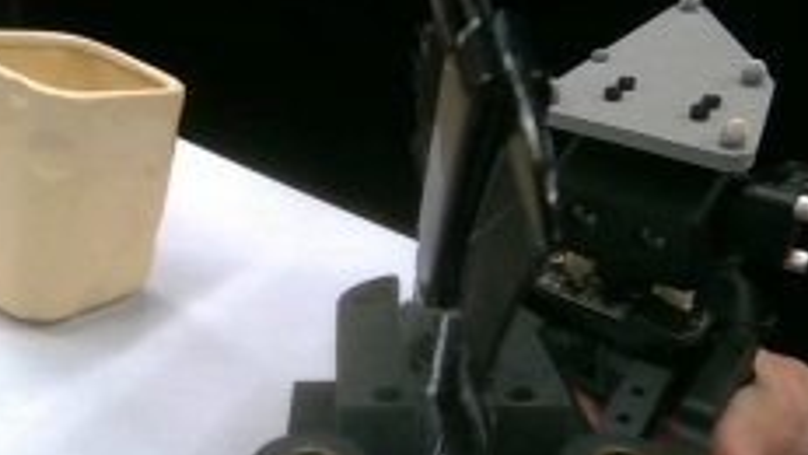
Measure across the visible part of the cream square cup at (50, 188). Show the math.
True size ≈ 13.5 cm
Endpoints: (40, 321), (62, 38)
Size in the image = √((62 - 40)² + (321 - 38)²) = 284 px
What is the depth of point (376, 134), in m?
1.035
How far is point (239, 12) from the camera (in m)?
1.057
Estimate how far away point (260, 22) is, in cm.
105.1
